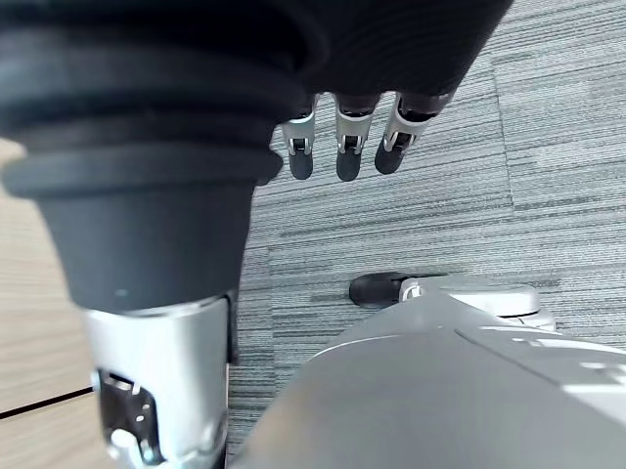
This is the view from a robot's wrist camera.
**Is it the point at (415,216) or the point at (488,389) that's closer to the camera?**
Closer: the point at (488,389)

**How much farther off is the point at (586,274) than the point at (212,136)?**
Roughly 18.1 inches.

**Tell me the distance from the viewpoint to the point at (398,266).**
It's 23.5 inches away.

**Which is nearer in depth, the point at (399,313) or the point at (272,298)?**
The point at (399,313), it seems.

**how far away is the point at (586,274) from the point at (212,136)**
About 27.1 inches.

